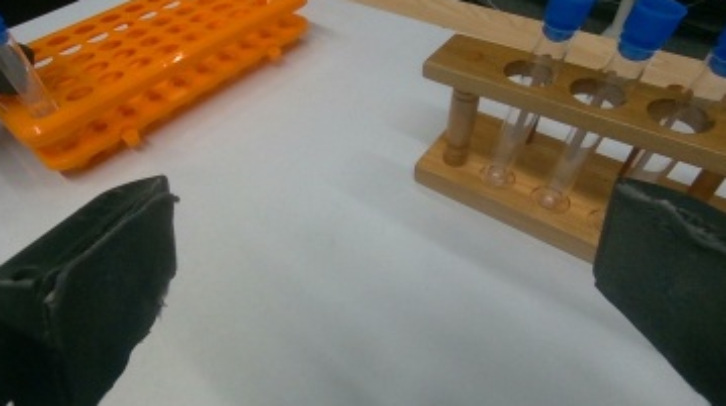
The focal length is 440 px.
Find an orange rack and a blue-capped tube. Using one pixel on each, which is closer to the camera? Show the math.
Orange rack: pixel (142, 59), depth ≈ 31.6 cm
Blue-capped tube: pixel (571, 3), depth ≈ 16.6 cm
Comparison: 16.6 < 31.6
Closer: blue-capped tube
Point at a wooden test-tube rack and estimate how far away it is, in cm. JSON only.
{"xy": [472, 63], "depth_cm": 20.8}
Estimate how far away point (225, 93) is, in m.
0.357
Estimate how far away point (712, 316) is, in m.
0.064
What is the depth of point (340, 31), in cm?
41.7
